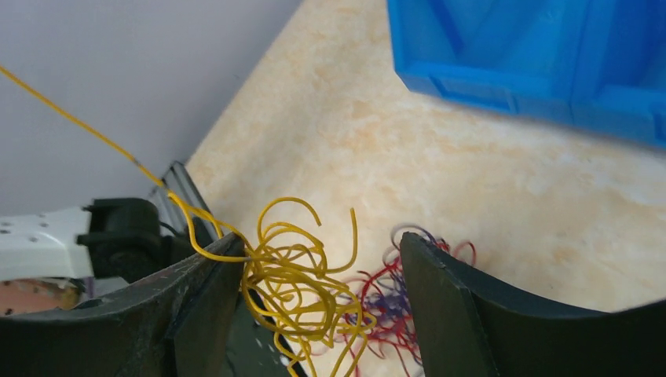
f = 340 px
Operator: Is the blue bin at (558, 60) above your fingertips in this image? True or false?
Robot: true
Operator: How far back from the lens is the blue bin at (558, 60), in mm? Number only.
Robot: 202
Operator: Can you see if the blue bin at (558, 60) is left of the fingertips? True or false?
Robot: false
